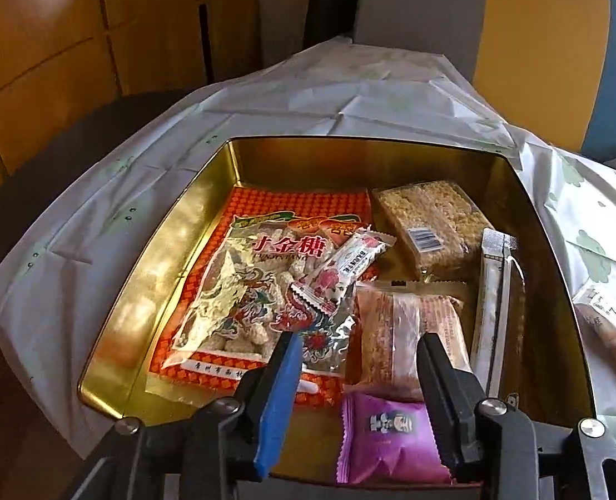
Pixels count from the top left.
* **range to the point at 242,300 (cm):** 22.9
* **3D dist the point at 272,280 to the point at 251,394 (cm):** 15.2
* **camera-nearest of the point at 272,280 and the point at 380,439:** point at 380,439
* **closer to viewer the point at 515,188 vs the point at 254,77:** point at 515,188
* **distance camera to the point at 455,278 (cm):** 22.5
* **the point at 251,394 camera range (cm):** 8.4
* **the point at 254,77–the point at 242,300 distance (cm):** 55.9
